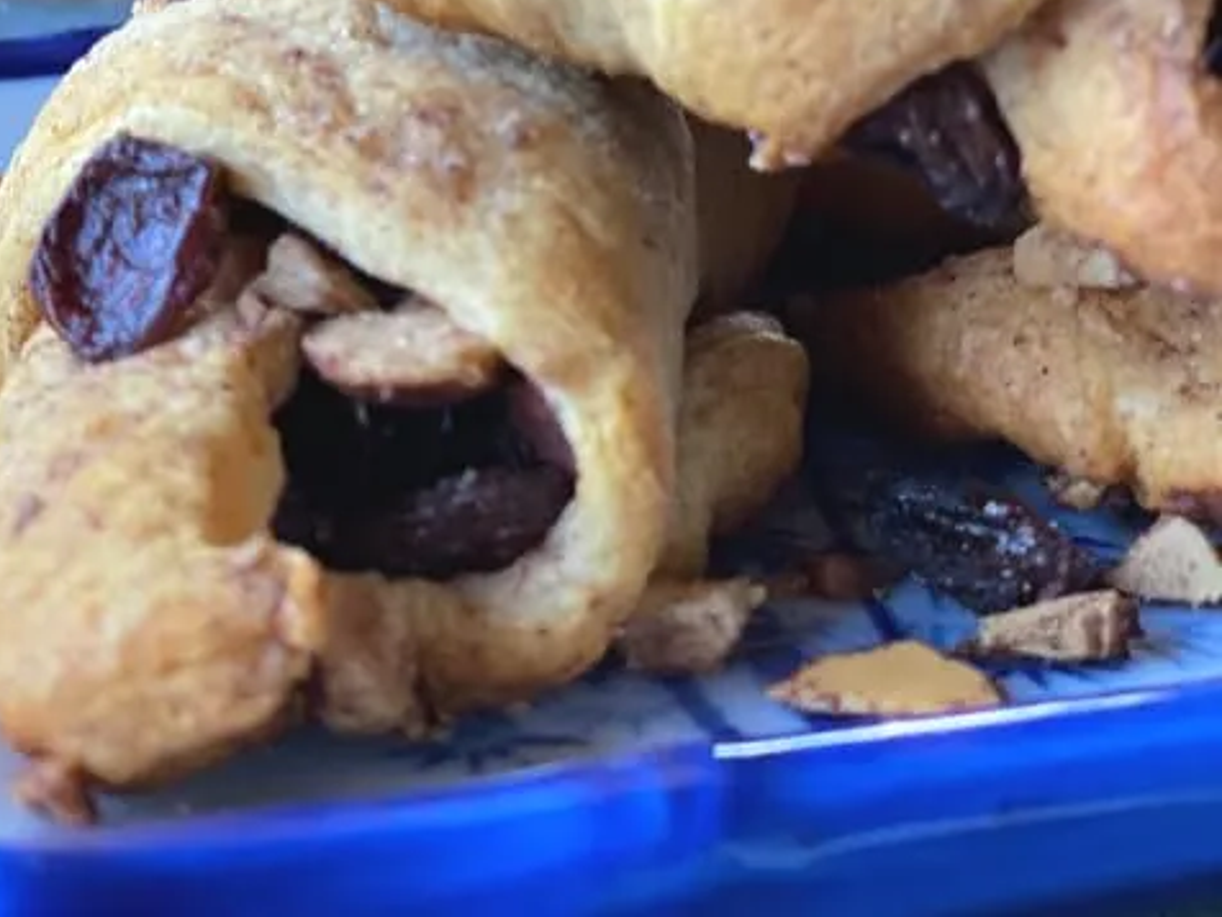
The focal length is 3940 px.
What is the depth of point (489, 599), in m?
0.262
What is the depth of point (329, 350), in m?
0.263
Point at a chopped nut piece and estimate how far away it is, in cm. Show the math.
Position in the image: (886, 684)
Opposite edges: (768, 689), (994, 684)
Apparent size = sqrt((994 - 768)^2 + (689 - 684)^2) = 226 px
Real size ≈ 1.5 cm
Distance = focal length * real size / apparent size = 3940 * 1.5 / 226 = 26.2 cm
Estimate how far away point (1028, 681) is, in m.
0.266
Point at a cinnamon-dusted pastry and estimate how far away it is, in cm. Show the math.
Position in the image: (314, 376)
Opposite edges: (52, 769), (522, 52)
Apparent size = sqrt((522 - 52)^2 + (769 - 52)^2) = 857 px
Real size ≈ 5.8 cm
Distance = focal length * real size / apparent size = 3940 * 5.8 / 857 = 26.7 cm
